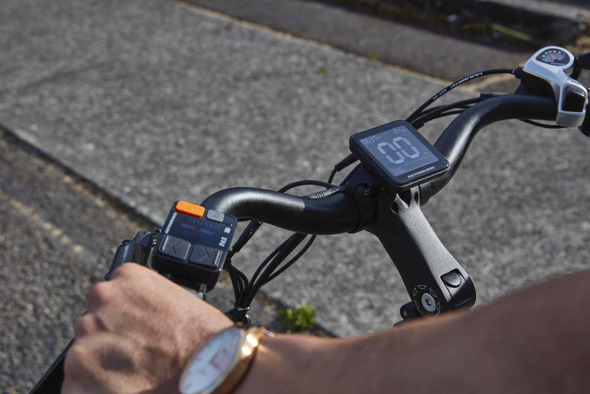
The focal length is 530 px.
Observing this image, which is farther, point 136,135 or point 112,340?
point 136,135

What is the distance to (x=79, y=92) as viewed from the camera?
419cm

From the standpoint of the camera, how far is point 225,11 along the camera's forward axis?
5.73 metres

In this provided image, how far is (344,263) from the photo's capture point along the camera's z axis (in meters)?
2.87

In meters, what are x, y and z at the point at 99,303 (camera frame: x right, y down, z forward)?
(-0.27, 0.15, 0.75)

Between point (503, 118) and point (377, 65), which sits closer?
point (503, 118)

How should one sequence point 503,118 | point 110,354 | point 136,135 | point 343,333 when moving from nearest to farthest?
1. point 110,354
2. point 503,118
3. point 343,333
4. point 136,135

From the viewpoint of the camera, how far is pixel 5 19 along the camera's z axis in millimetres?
5324

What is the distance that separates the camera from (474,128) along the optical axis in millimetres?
1226

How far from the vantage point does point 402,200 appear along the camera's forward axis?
41.8 inches

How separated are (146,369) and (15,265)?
2.51 metres

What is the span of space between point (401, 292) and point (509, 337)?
2.25 metres

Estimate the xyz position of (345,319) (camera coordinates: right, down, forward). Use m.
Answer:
(0.24, 0.59, 2.57)

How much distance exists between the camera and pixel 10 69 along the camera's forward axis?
4.46 m

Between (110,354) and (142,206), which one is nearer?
(110,354)

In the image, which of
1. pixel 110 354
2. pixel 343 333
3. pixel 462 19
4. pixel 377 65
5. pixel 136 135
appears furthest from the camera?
pixel 462 19

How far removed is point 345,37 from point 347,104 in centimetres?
137

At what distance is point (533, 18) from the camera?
5.31 m

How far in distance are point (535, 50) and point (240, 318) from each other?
4.80 m

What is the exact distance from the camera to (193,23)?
5.39m

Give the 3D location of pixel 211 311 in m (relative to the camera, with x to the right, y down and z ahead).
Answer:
(-0.12, 0.16, 0.75)

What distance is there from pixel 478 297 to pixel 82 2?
17.0 ft

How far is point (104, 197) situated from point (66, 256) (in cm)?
49
